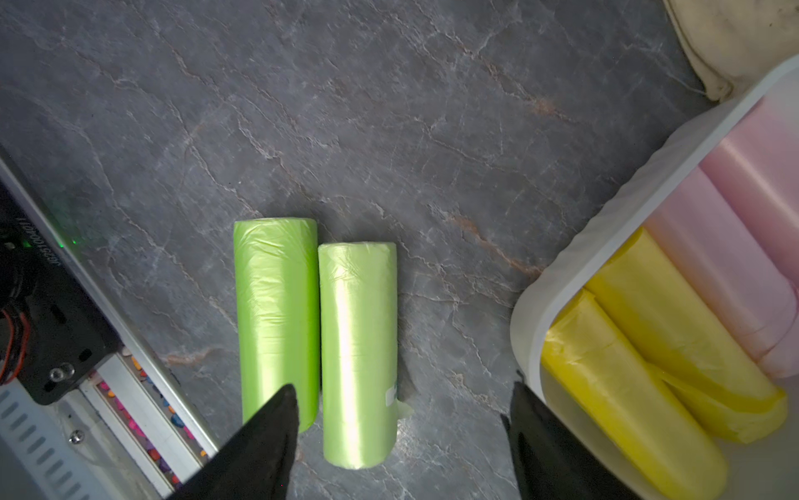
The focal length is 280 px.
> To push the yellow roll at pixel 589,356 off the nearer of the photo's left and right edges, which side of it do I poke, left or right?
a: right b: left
b
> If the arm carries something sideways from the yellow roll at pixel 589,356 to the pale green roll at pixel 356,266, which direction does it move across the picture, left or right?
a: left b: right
a
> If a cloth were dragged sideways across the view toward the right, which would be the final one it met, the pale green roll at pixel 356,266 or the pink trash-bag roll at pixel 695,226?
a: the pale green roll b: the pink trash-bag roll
b
